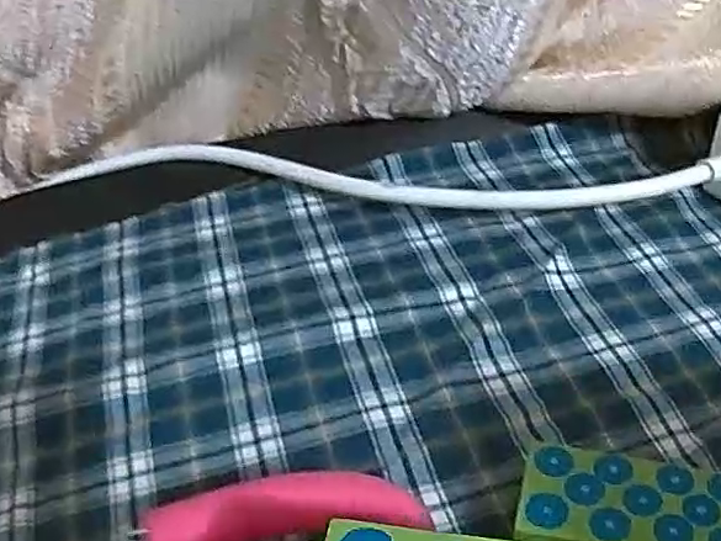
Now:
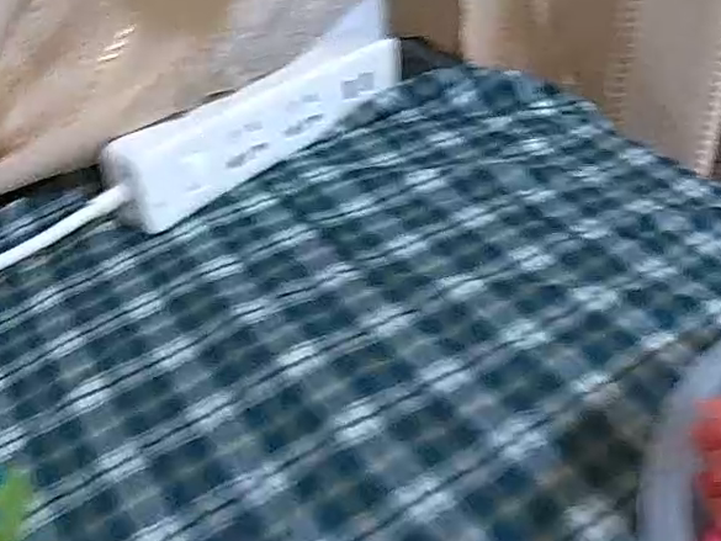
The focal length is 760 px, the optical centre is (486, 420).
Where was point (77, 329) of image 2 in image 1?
[709, 309]
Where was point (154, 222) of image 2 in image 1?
out of view
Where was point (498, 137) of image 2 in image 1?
out of view
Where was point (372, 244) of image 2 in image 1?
out of view
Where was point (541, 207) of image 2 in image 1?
out of view
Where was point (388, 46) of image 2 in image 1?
out of view
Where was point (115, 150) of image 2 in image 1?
out of view
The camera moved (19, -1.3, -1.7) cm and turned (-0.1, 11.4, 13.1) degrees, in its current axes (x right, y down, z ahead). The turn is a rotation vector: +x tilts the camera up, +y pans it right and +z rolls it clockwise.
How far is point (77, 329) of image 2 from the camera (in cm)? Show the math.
Same point in image 1: (709, 309)
Lens distortion: too large to triangulate
Depth by eye ≈ 28.7 cm
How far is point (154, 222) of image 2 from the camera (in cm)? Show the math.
Same point in image 1: out of view, so can't triangulate
Depth by eye ≈ 32.9 cm
